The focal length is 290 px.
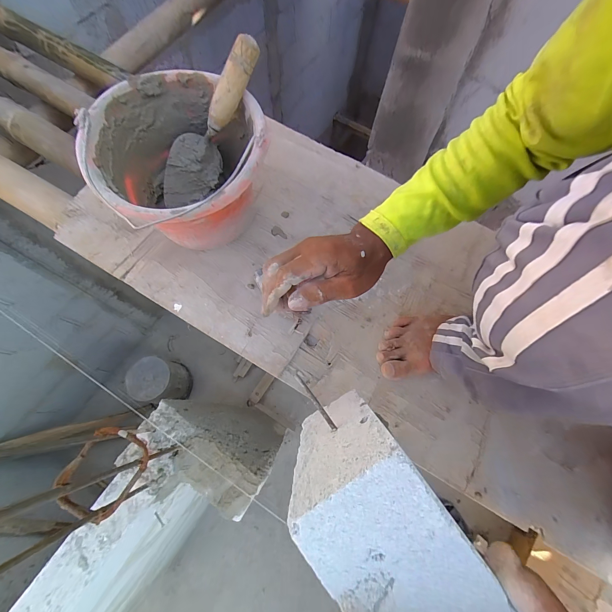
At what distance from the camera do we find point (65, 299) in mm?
1541

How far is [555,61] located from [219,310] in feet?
1.456

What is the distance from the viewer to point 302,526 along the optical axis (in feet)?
0.490

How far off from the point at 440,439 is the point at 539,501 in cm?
15.4

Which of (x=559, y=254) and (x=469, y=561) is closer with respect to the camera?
(x=559, y=254)

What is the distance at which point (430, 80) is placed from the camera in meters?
0.576

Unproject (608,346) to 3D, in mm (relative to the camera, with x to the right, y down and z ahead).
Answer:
(110, 15, 106)

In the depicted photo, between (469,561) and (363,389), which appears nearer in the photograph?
(469,561)

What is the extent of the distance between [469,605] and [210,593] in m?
2.394

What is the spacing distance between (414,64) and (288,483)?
2.175 m

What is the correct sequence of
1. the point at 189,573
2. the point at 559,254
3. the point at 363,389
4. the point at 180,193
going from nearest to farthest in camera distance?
1. the point at 559,254
2. the point at 363,389
3. the point at 180,193
4. the point at 189,573

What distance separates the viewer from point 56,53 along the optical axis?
0.708 metres

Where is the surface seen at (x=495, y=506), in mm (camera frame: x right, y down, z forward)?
(258, 272, 397)

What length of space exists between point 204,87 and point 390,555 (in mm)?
579

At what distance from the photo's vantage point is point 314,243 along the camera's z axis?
0.886 feet

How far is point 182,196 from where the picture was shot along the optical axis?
1.607ft

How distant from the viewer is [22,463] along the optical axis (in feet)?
5.220

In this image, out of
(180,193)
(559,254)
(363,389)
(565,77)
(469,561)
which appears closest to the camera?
(559,254)

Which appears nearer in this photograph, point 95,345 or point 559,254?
point 559,254

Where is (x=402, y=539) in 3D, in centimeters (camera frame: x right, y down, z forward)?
(4.8, 11.8, 14.7)

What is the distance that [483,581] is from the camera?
0.476ft

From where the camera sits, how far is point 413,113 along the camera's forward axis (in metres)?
0.649

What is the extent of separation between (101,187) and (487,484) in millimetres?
630
